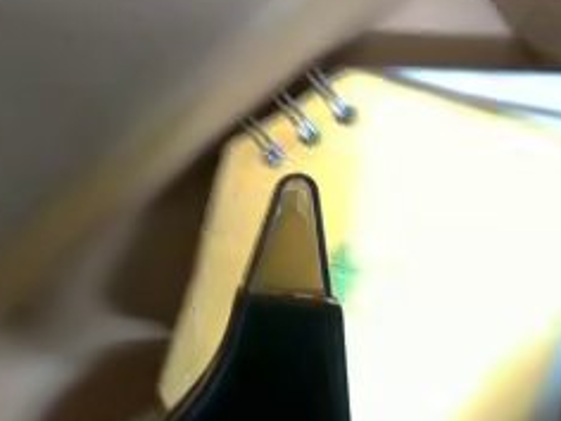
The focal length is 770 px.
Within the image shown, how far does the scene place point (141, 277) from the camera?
188 millimetres

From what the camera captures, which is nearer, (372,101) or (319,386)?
(319,386)

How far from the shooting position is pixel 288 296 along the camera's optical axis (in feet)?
0.258

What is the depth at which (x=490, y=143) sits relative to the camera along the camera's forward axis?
15.8 cm

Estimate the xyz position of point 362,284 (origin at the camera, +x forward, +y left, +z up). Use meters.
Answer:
(0.157, -0.016, -0.015)

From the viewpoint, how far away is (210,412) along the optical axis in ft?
0.252

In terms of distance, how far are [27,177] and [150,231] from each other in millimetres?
86

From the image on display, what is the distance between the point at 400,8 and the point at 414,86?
3.9 centimetres

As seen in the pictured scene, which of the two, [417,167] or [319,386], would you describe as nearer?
[319,386]

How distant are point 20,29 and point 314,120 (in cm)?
6.8

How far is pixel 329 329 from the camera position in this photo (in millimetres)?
78

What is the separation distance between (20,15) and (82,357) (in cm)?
10.7

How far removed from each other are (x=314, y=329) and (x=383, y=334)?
0.083 m

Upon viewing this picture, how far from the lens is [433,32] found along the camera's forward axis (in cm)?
19.3

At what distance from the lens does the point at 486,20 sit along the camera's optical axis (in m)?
0.193

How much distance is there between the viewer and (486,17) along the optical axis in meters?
0.193

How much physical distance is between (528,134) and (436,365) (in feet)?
0.162

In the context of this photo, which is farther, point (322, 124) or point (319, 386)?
point (322, 124)

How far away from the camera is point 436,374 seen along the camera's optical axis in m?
0.160

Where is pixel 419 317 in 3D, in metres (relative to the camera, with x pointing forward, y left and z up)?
(0.159, -0.028, -0.022)

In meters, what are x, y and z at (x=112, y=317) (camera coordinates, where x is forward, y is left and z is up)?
(0.188, 0.042, -0.027)
